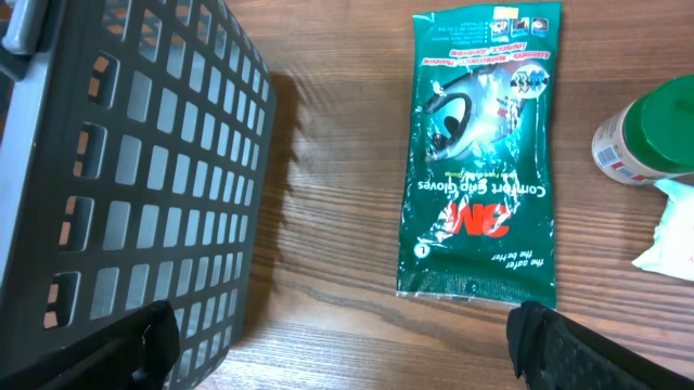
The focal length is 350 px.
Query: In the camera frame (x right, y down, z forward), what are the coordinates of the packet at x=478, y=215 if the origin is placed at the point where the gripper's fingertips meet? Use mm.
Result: (124, -16, 235)
